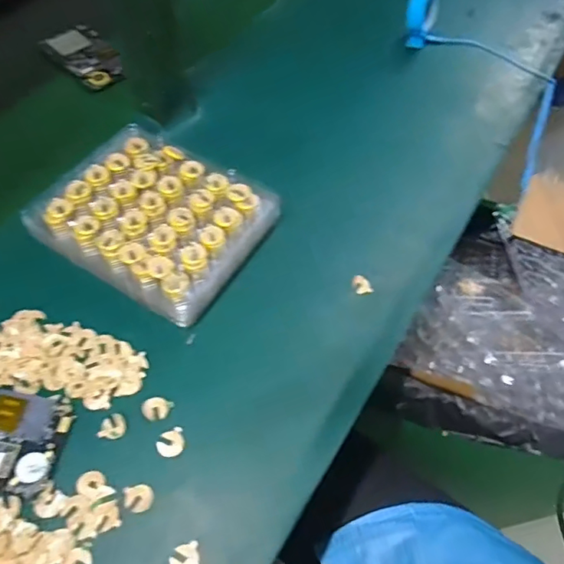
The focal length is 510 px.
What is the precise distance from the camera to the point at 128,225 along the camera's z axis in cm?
43.3

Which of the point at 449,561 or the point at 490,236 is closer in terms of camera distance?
the point at 449,561

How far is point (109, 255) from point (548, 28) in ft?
2.133

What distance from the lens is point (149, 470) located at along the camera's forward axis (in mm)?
360

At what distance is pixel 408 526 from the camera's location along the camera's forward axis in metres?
0.503

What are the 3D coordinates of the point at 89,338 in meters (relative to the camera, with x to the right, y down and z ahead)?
(-0.155, 0.045, 0.414)

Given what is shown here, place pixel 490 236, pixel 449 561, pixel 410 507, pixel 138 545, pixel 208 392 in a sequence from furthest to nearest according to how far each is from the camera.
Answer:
pixel 490 236
pixel 410 507
pixel 449 561
pixel 208 392
pixel 138 545

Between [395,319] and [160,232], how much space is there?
0.211 m

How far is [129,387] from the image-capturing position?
0.387 metres

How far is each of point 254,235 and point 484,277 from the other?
1.063 ft

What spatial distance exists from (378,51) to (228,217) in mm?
385

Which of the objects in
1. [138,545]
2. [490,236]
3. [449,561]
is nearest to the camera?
[138,545]

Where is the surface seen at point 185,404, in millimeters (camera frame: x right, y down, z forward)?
(-73, 93, 387)

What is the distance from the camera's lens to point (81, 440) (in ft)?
1.213

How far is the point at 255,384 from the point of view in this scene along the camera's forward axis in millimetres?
407

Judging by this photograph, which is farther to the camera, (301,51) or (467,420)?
(301,51)

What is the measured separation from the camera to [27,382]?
390mm

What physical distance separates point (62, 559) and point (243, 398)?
157mm

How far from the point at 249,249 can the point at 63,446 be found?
0.214m

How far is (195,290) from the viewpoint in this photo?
42.0 centimetres

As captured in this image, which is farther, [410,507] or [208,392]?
[410,507]

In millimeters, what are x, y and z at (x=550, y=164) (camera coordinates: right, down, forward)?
(1127, -494, 2155)

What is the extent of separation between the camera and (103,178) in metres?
0.460
